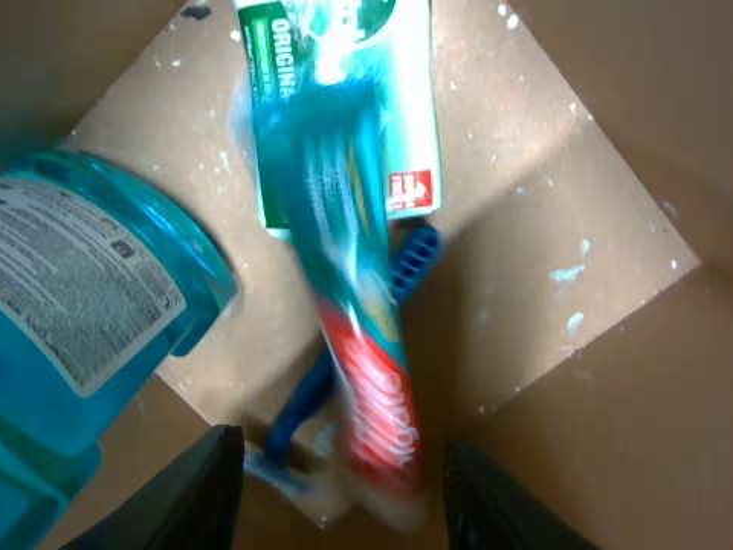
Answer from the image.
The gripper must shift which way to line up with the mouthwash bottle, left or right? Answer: left
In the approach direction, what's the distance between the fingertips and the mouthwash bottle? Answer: 0.7 in
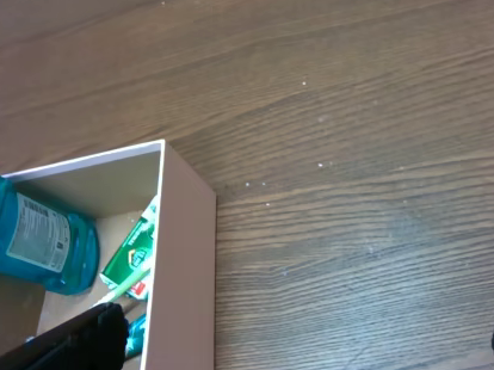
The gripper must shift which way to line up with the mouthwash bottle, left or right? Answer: left
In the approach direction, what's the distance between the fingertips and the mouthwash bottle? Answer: 7.1 in
